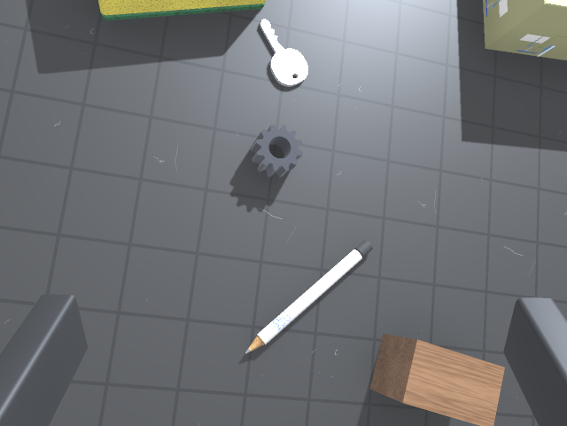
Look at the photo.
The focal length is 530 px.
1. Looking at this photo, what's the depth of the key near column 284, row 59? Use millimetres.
Roughly 376 millimetres
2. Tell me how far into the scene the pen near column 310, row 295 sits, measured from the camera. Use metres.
Roughly 0.349 metres
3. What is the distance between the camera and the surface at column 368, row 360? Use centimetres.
Roughly 36.1 centimetres
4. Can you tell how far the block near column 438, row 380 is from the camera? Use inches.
Roughly 12.5 inches
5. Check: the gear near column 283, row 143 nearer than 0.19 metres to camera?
Nope
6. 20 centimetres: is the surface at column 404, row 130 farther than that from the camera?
Yep
